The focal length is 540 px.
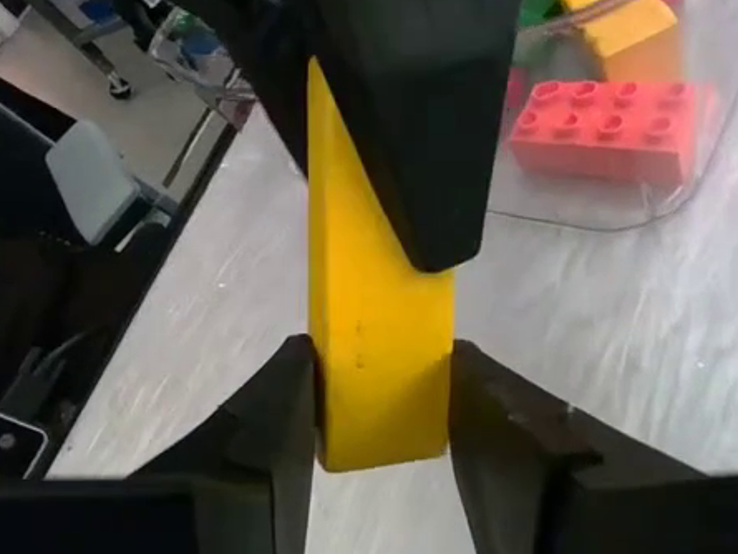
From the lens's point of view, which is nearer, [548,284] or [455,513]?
[455,513]

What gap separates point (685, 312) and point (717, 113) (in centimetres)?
8.8

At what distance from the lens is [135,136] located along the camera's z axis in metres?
3.059

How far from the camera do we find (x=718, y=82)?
230 mm

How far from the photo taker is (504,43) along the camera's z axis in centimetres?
8.0

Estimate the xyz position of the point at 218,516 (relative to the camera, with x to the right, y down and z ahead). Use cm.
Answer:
(-1.2, 1.9, 4.2)

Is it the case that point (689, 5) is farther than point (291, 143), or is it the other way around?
point (689, 5)

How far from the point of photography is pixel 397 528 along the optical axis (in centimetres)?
19.8

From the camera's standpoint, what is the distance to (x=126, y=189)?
68.5 centimetres

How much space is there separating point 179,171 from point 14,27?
2.052 meters

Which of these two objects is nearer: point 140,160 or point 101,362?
point 101,362

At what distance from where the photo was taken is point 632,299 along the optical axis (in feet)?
0.660

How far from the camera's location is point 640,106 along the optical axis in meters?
0.208

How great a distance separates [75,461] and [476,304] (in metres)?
0.251

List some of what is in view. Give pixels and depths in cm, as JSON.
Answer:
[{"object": "long yellow plastic block", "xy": [370, 307], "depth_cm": 9.6}]

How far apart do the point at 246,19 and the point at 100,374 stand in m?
0.307

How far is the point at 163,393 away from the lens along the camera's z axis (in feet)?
0.979

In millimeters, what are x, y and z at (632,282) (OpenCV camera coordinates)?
(95, 2, 204)
